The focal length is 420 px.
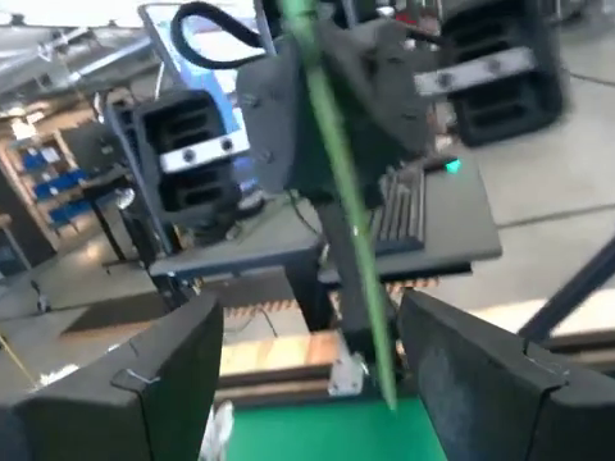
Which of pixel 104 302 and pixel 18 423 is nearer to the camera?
pixel 18 423

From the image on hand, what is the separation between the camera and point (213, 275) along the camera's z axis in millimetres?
960

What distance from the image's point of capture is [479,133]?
0.190m

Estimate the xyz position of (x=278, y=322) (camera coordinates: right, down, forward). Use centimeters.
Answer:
(-17.8, 54.9, 247.7)

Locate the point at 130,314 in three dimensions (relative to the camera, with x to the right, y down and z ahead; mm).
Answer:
(-1463, 691, 3296)

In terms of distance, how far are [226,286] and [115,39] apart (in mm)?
3550

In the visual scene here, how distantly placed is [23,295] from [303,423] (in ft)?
16.125

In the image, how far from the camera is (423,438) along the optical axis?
0.532 meters

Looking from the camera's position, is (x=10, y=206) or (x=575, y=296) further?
(x=10, y=206)

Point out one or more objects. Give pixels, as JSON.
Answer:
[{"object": "green stem", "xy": [355, 219]}]

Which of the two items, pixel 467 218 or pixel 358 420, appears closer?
pixel 358 420

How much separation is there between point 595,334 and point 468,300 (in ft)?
5.716

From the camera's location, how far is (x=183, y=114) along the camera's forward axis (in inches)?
8.11

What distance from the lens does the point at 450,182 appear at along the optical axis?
115.0 cm

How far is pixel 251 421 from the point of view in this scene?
641 mm

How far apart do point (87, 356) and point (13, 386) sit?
1.773 ft

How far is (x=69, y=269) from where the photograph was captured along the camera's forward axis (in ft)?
16.203

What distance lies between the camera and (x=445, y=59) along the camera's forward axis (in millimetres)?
197
